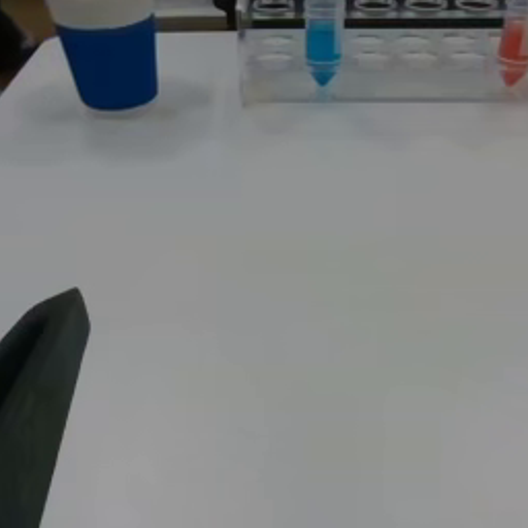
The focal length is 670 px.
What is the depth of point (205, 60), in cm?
57.6
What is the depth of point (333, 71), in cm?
50.4
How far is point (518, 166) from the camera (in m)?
0.445
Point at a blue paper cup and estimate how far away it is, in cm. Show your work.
Position in the image: (97, 1)
Endpoints: (62, 42), (155, 38)
Apparent size = sqrt((155 - 62)^2 + (42 - 38)^2) = 93 px
Actual size ≈ 6.4 cm
Distance from the camera = focal length * actual size / apparent size = 670 * 6.4 / 93 = 46.1 cm
